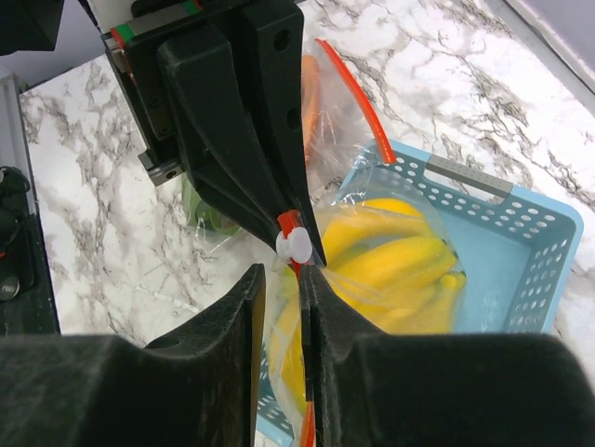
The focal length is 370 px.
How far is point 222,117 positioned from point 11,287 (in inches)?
19.66

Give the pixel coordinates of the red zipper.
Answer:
[353, 88]

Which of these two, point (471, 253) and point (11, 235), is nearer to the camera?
point (471, 253)

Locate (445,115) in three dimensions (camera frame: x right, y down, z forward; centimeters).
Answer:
(18.7, -13.9, 46.5)

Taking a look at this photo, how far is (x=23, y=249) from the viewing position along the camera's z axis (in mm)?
489

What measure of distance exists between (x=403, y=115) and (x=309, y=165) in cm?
14.4

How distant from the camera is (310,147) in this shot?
1.459 feet

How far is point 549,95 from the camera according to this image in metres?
0.452

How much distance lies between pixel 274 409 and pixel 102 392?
33.9cm

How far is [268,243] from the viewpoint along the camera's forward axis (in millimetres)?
192

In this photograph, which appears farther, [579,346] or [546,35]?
[546,35]

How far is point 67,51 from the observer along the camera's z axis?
24.06 inches

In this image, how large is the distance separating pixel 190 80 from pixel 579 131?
48.9 cm

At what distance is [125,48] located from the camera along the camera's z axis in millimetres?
112

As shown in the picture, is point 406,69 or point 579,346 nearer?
point 579,346

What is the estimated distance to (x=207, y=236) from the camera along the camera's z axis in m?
0.462

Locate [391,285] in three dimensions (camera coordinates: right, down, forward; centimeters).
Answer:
(7.1, 4.6, 27.9)

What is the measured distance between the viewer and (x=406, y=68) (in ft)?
1.631
